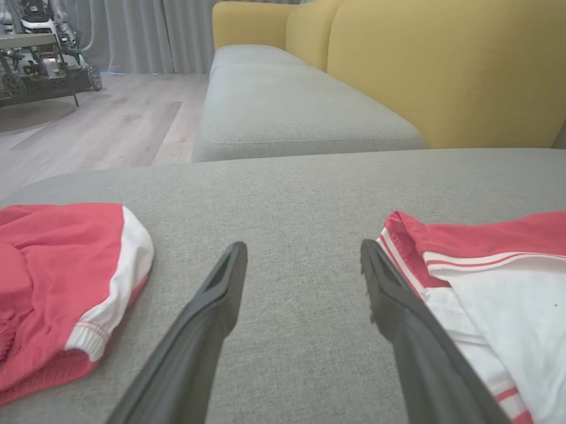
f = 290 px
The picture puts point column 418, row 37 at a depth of 71.2 cm.
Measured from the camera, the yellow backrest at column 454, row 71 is 59.8 cm away.
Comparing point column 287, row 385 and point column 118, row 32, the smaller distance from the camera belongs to point column 287, row 385.
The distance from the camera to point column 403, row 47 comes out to 77.4 cm.
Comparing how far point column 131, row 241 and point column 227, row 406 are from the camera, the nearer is point column 227, row 406.
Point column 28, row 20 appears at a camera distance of 191.0 cm.
